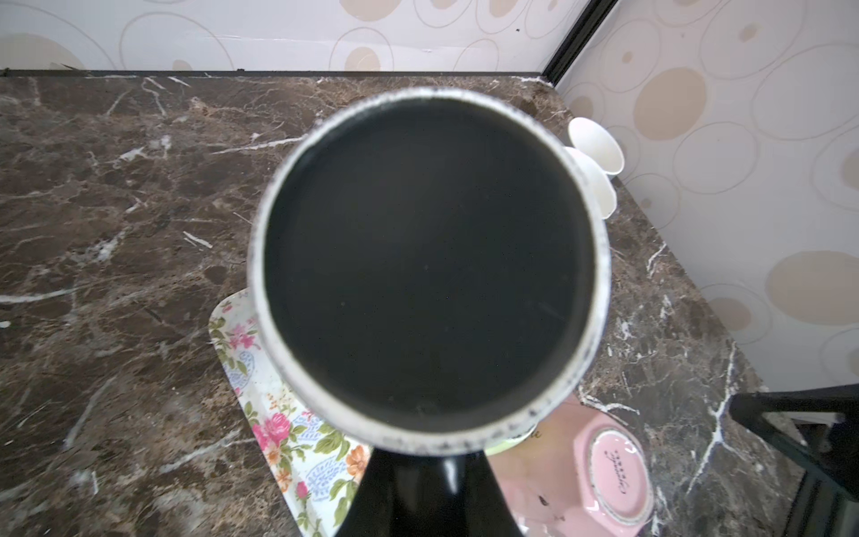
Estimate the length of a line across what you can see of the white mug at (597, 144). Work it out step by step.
True size ~ 8.3 cm
Edges: (570, 121), (624, 167)
Size in the image = sqrt((624 - 570)**2 + (167 - 121)**2) = 71 px
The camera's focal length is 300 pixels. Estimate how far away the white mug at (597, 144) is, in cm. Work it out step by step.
Distance from the camera = focal length * true size / size in the image = 300 * 8.3 / 71 = 35.1 cm
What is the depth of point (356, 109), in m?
0.071
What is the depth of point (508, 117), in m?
0.072
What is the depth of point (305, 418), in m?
0.233
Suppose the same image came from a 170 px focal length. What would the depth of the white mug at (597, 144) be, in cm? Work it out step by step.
Distance from the camera = focal length * true size / size in the image = 170 * 8.3 / 71 = 19.9 cm
